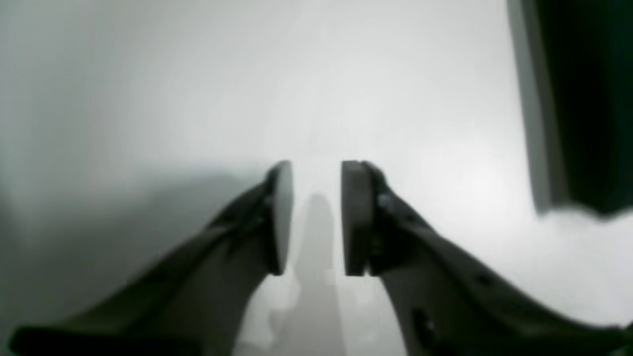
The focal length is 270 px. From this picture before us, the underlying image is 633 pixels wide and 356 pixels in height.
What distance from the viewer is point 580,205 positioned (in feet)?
0.482

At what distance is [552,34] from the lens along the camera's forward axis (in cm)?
14.8

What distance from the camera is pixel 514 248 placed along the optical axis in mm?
147

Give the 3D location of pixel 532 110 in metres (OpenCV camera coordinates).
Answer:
(0.118, -0.040, 0.149)

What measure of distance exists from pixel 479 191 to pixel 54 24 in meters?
0.256

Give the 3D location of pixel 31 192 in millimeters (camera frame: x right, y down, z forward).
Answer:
(-161, 6, 146)

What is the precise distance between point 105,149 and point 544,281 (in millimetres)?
253

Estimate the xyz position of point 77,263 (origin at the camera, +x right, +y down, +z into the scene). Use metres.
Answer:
(-0.134, 0.045, 0.145)

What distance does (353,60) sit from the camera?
0.488ft

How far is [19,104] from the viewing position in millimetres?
148

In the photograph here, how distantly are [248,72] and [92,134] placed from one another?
0.093 meters

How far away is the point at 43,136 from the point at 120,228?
0.068m

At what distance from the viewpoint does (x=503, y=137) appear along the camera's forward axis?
14.8cm

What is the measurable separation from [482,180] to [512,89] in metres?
0.054

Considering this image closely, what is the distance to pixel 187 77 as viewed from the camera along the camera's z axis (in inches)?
5.86

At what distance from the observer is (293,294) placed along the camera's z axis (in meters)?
0.146

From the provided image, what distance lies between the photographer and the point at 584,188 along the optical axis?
146mm

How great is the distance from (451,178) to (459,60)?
0.066 m
